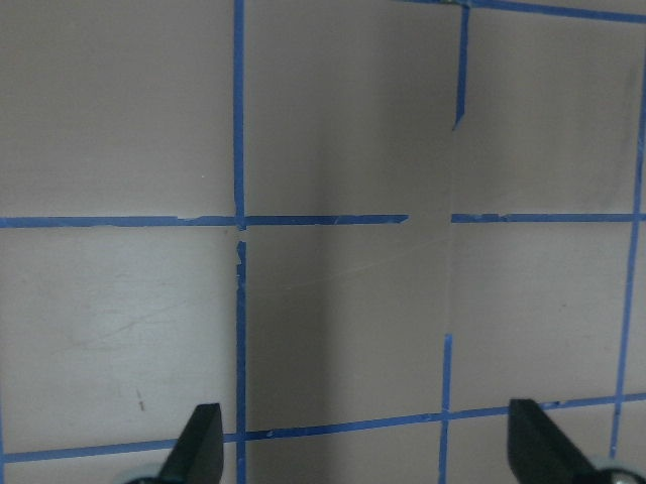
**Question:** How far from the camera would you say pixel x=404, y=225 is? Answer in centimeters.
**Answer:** Around 52.6 centimeters.

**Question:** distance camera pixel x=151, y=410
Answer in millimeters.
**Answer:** Somewhere near 494 millimeters.

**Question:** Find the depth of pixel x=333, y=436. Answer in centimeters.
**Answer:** I'd estimate 53.7 centimeters.

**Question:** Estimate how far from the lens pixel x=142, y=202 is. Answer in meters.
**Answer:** I'd estimate 0.469 meters.

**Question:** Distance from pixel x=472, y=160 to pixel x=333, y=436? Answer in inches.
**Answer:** Around 13.9 inches.

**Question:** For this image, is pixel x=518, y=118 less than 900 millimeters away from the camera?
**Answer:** yes

